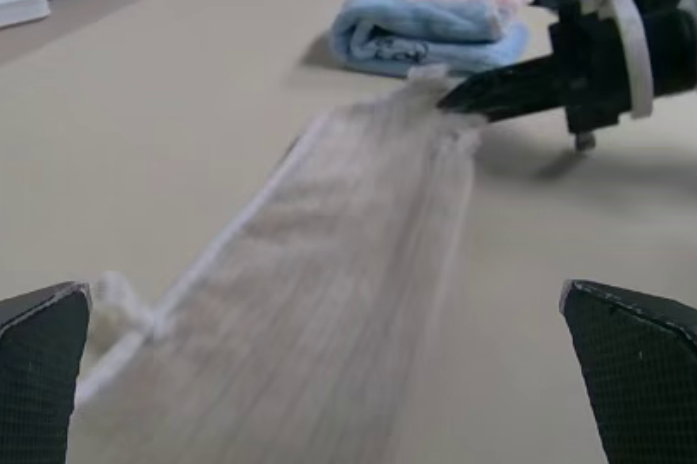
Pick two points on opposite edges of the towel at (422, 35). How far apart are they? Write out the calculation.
Physical size ~ 15.4 cm
Endpoints: (333, 23), (523, 49)
Size in the image = sqrt((523 - 333)**2 + (49 - 23)**2) = 192 px
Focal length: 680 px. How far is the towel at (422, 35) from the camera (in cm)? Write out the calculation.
Distance = focal length * physical size / size in the image = 680 * 15.4 / 192 = 54.5 cm
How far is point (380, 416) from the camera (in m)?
0.235
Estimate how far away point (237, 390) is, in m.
0.243
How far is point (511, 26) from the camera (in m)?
0.568
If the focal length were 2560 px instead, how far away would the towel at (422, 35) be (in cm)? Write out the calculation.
Distance = focal length * physical size / size in the image = 2560 * 15.4 / 192 = 205.3 cm
